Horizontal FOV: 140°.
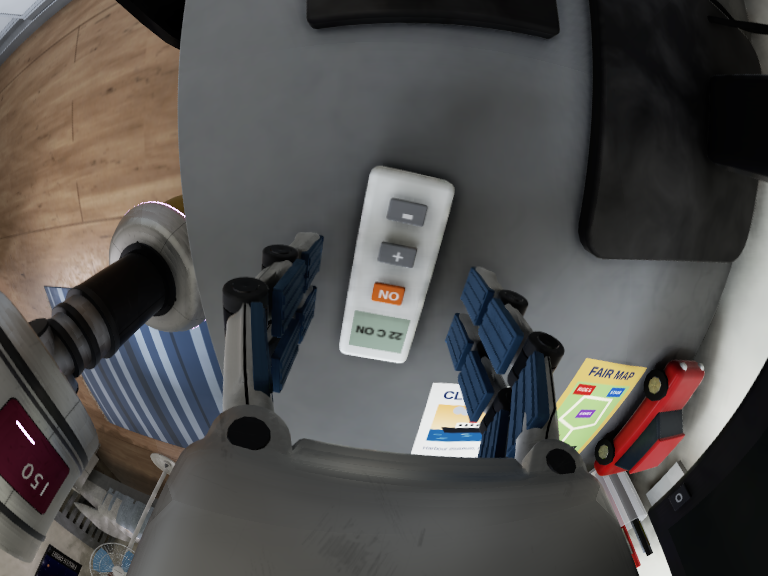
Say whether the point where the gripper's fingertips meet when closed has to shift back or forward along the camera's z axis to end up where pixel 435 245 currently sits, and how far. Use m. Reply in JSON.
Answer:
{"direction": "forward", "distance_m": 0.019}

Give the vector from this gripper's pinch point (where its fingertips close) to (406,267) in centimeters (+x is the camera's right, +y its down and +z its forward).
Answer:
(1.0, -2.1, 2.5)

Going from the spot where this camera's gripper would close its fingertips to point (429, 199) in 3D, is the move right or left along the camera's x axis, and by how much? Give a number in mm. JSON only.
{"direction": "right", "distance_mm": 21}

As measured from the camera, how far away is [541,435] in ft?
0.217

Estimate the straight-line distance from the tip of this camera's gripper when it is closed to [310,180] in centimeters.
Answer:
8.7

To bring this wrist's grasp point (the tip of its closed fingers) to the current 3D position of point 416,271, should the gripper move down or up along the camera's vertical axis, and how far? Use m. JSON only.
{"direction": "up", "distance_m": 0.019}

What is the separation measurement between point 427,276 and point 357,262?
1.58 inches

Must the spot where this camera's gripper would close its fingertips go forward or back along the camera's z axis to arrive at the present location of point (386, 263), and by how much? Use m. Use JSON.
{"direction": "forward", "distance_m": 0.024}

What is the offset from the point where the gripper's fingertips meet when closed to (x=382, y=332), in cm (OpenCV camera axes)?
(-0.4, 1.8, 4.3)

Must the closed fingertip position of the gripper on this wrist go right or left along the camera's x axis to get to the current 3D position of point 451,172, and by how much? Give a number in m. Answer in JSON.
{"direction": "right", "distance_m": 0.036}

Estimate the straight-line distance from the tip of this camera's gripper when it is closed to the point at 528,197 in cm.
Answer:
10.9

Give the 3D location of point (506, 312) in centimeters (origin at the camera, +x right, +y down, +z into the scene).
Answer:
(4.8, 1.0, 11.5)

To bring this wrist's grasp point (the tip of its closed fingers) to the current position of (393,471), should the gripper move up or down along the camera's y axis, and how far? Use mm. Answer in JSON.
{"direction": "down", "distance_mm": 22}

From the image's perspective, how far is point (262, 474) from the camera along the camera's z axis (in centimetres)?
3.9

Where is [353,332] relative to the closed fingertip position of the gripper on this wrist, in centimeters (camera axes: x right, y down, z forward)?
(-2.2, 1.8, 4.3)

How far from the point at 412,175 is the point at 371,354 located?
11.3 centimetres

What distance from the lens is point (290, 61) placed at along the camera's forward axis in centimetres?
13.9

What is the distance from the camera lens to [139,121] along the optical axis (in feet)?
2.567

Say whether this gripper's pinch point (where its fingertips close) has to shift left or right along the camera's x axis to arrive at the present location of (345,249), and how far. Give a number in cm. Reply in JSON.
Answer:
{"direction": "left", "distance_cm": 2.6}

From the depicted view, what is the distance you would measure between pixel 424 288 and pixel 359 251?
0.043 m
